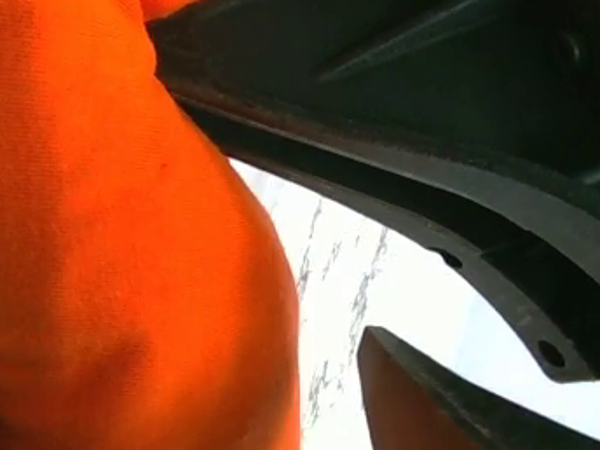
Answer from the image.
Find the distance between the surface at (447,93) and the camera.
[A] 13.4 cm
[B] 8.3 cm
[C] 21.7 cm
A
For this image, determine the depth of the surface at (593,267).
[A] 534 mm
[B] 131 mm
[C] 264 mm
B
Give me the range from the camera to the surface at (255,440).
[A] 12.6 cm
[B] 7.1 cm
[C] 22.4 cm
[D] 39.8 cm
A
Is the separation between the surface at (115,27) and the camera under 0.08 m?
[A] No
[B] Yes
A
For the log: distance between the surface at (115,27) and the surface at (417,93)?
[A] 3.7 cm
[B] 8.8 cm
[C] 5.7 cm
C
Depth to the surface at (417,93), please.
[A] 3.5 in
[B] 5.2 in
B
